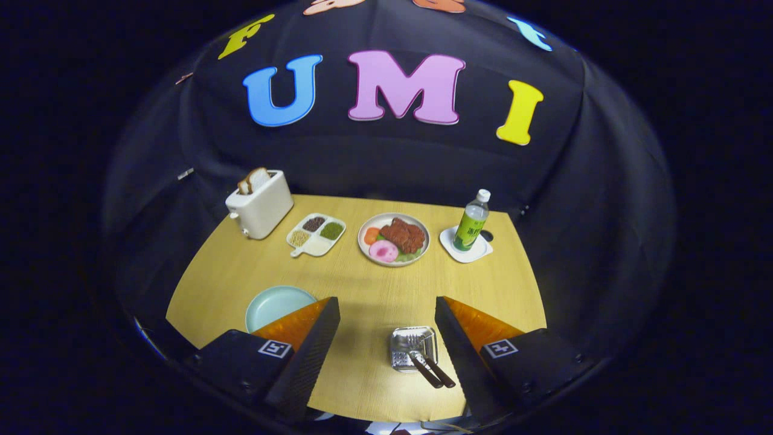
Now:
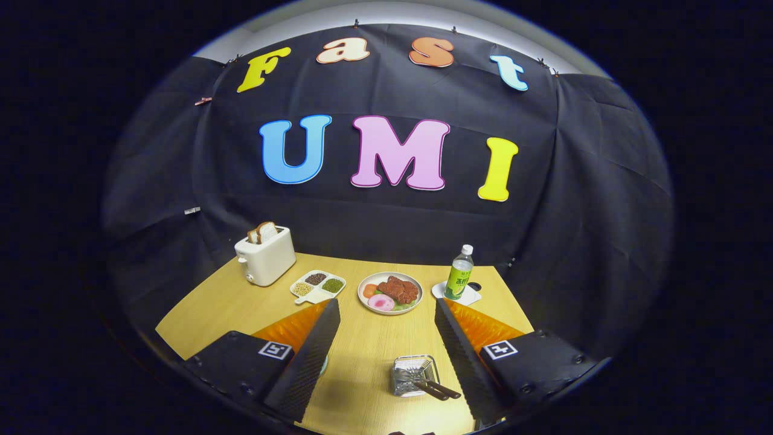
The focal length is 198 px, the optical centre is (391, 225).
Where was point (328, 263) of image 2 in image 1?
[327, 204]
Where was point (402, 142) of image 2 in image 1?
[408, 75]
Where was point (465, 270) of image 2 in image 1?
[479, 219]
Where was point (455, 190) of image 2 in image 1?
[471, 126]
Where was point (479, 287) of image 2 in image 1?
[491, 238]
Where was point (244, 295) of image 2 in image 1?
[242, 252]
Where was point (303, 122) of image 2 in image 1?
[290, 64]
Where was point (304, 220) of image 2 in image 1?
[300, 159]
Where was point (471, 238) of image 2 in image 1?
[487, 179]
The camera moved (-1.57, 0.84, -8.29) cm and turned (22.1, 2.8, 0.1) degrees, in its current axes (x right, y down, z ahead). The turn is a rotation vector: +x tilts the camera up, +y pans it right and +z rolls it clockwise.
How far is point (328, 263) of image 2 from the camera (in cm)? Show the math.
Same point in image 1: (327, 204)
Lens distortion: too large to triangulate
Estimated depth ≈ 75.9 cm
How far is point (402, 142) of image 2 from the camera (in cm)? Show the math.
Same point in image 1: (408, 75)
Lens distortion: too large to triangulate
Estimated depth ≈ 64.4 cm
